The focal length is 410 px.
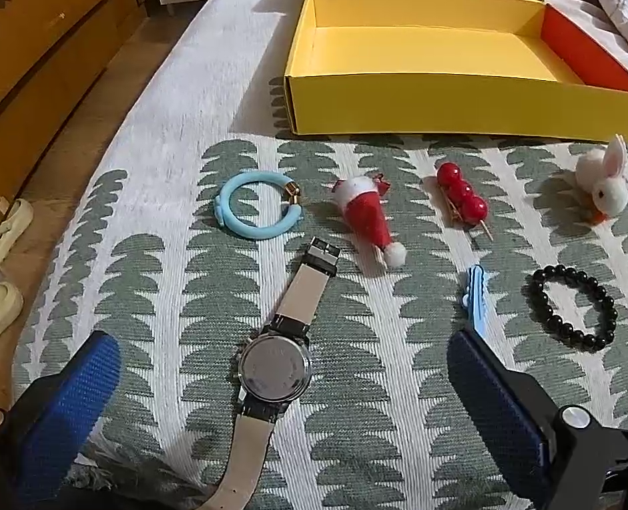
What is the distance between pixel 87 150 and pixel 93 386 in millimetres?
1139

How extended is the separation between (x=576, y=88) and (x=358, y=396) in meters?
0.285

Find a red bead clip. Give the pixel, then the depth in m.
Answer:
[462, 197], 0.276 m

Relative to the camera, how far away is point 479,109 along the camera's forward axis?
0.295 m

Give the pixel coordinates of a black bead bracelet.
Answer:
(574, 307)

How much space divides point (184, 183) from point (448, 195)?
0.200m

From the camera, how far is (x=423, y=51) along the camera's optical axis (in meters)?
0.418

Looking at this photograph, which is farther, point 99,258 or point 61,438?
point 99,258

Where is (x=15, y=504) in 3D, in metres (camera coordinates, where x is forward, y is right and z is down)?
(0.044, -0.045, 0.042)

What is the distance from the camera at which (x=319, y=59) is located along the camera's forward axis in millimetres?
417

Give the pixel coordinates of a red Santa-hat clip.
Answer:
[368, 220]

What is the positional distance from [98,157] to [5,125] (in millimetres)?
303

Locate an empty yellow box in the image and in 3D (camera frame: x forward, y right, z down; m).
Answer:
(468, 97), at (0.287, 0.122, -0.119)

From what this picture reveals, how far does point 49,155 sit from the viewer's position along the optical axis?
3.299 ft

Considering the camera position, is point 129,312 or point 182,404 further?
point 129,312

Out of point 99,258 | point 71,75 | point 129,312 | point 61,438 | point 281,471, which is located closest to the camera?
point 61,438

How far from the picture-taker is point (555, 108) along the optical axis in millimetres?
284

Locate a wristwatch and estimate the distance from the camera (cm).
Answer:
(274, 370), 20.9 cm

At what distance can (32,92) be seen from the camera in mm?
789

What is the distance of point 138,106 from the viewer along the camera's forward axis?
0.418 m

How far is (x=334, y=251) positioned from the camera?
0.258 m

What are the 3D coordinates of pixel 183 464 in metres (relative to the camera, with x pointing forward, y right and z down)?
(0.194, -0.067, 0.114)

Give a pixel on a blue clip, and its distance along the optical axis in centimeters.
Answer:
[476,294], 23.6 centimeters
